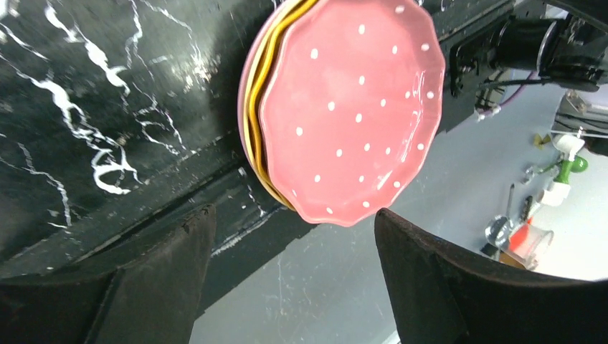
Estimate how far from the lens the surface at column 192, row 276 is.
Answer:
0.117 meters from the camera.
What's the as-the-crow-flies distance from the surface at column 412, row 239 to the surface at column 136, row 133?
Answer:
Estimated: 0.203 meters.
closer one? the surface at column 126, row 317 / the surface at column 383, row 256
Answer:
Should be the surface at column 126, row 317.
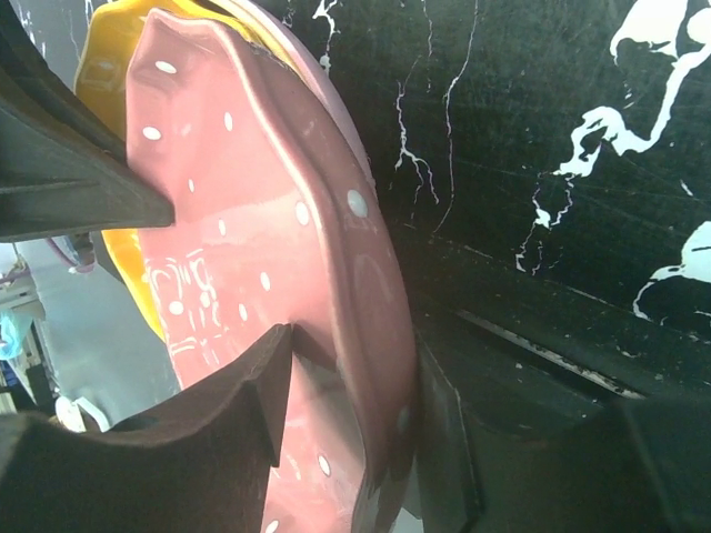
Estimate how far from the lens the surface at column 78, row 54 is.
Answer:
0.353 meters from the camera.
What's the as-the-crow-flies distance from the surface at column 562, row 351 to the surface at column 466, row 30?
Answer:
Estimated: 0.111 meters.
closer one? the surface at column 422, row 405 / the surface at column 466, row 30
Answer:
Should be the surface at column 422, row 405.
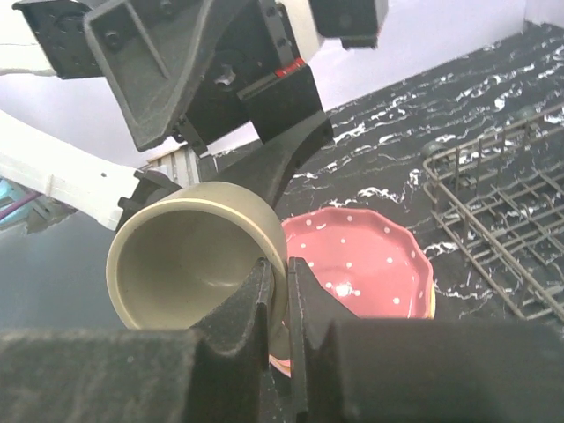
Estimate how far from the lens the surface at column 316, row 22 is.
Answer:
0.245 meters from the camera.
What's the as-the-crow-flies distance from the surface at column 316, row 22 to the surface at column 480, row 204?
Answer:
Estimated: 0.346 meters.
closer one? the surface at column 480, row 204 / the surface at column 491, row 77
Answer:
Should be the surface at column 480, row 204.
